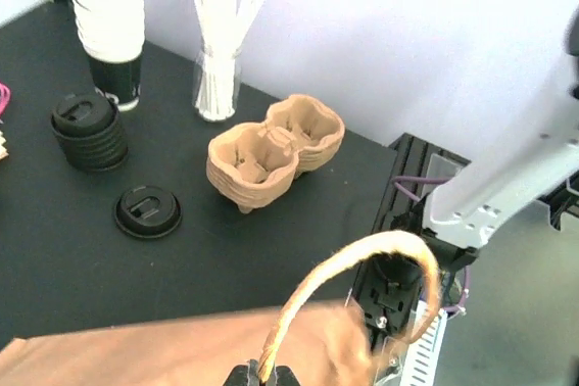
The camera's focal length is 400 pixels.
- Set the gripper width for the black lid at (148, 211): how wide is it? Give it in mm. Roughly is fine. Reply in plain English.
- The black lid at (148, 211) is roughly 85 mm across.
- How far into the scene is the black lid at (148, 211), counting from the camera? Give it in mm. Roughly is fine. Reply in plain English.
- In this image, the depth of the black lid at (148, 211) is roughly 519 mm.
